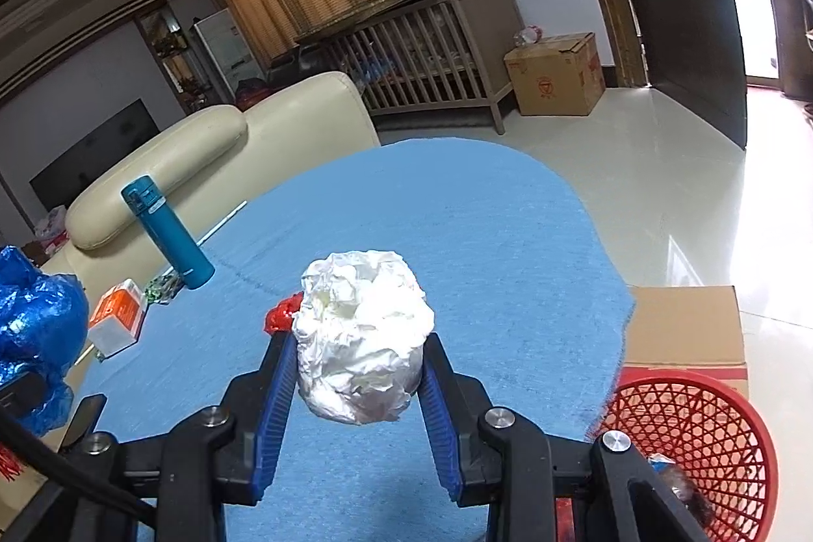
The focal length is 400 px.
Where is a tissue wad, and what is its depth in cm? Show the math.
Position in the image: (364, 321)
Endpoints: (363, 252), (363, 423)
Apparent span = 423 - 252 = 171 px
Actual span ≈ 5.1 cm
Distance = focal length · actual span / apparent span = 400 · 5.1 / 171 = 11.9 cm
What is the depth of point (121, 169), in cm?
84.4
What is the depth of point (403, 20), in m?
2.09
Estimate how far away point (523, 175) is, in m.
0.53
